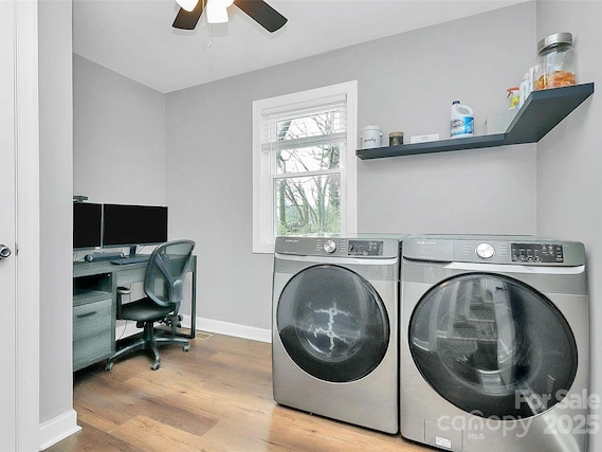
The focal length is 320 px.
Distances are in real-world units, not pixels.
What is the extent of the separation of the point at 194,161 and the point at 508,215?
2809 millimetres

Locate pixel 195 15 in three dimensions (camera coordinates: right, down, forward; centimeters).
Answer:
(-61, -121, 180)

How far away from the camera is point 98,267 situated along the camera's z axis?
88.6 inches

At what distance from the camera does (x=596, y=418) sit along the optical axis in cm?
125

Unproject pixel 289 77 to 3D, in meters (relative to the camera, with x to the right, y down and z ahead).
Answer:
(-0.11, -1.34, 2.87)

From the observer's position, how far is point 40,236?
1.45 meters

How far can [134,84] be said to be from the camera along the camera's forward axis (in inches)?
123

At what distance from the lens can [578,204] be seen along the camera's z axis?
144 cm

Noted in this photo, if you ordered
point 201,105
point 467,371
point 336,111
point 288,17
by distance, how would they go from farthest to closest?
point 201,105, point 336,111, point 288,17, point 467,371

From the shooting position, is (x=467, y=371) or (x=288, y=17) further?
(x=288, y=17)

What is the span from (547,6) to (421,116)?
86 centimetres

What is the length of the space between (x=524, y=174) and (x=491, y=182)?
189 millimetres

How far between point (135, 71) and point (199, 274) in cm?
207

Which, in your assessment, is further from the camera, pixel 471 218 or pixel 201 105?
pixel 201 105

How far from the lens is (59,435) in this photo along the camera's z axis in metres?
1.52

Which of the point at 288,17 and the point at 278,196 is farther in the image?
the point at 278,196

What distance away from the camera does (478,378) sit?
145 centimetres

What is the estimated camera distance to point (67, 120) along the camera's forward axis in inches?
61.5

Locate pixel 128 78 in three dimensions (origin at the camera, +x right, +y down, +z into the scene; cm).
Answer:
(-171, -145, 305)

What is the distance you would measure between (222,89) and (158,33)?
84cm

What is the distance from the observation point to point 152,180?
10.9ft

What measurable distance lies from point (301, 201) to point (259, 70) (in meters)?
1.31

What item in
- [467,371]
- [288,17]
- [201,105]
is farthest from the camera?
[201,105]
